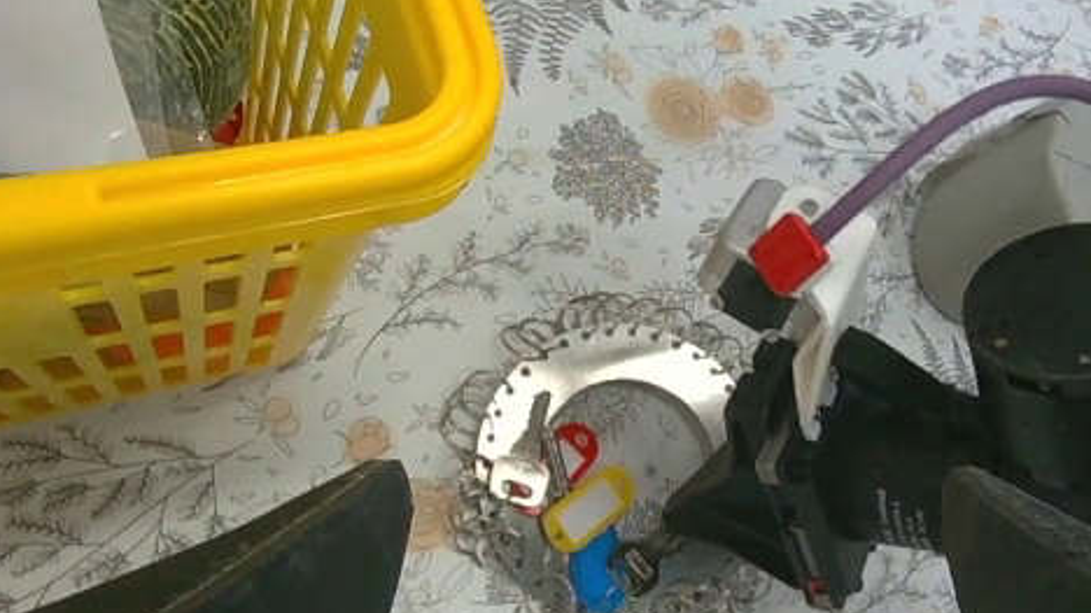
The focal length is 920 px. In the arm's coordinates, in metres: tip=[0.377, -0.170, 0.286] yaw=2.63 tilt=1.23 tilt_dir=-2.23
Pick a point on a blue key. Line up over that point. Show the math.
Blue key: at (597, 593)
Going straight down, the gripper lands at: (432, 601)
Offset right in the picture ≈ 0.067 m
Offset up in the picture ≈ 0.005 m
Picture right, in the arm's axes = (cos(yaw), sin(yaw)) = (cos(2.63), sin(2.63)) = (-0.872, 0.490)
Picture up, in the arm's axes = (-sin(yaw), cos(yaw)) = (-0.490, -0.872)
Move = offset right × picture right + offset up × picture up = 0.067 × (-0.872, 0.490) + 0.005 × (-0.490, -0.872) = (-0.061, 0.028) m
New position = tip + move = (0.377, -0.170) + (-0.061, 0.028) = (0.316, -0.142) m
Length of the move = √((-0.061)² + 0.028²) = 0.067 m
Already lined up (within 0.02 m)? 0.067 ≥ 0.02, so no
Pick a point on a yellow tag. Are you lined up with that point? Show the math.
Yellow tag: at (597, 504)
Going straight down, the gripper lands at: (432, 601)
Offset right in the picture ≈ 0.064 m
Offset up in the picture ≈ 0.043 m
Picture right, in the arm's axes = (cos(yaw), sin(yaw)) = (cos(2.63), sin(2.63)) = (-0.872, 0.490)
Picture up, in the arm's axes = (-sin(yaw), cos(yaw)) = (-0.490, -0.872)
Move = offset right × picture right + offset up × picture up = 0.064 × (-0.872, 0.490) + 0.043 × (-0.490, -0.872) = (-0.077, -0.006) m
New position = tip + move = (0.377, -0.170) + (-0.077, -0.006) = (0.300, -0.176) m
Length of the move = √((-0.077)² + (-0.006)²) = 0.077 m
Lined up (within 0.02 m)? 0.077 ≥ 0.02, so no
